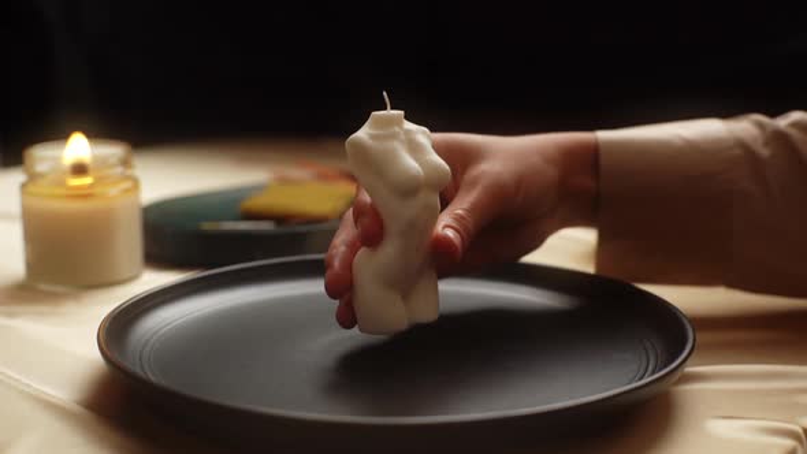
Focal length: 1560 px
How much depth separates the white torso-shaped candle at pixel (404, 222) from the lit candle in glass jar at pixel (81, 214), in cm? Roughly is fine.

16 cm

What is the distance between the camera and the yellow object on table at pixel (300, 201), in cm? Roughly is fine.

88 cm

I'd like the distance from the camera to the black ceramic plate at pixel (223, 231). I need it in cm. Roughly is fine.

83 cm

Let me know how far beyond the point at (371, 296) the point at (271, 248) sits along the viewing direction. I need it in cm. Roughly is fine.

16 cm

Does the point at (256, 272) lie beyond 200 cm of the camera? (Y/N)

N

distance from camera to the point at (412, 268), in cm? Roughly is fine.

68 cm

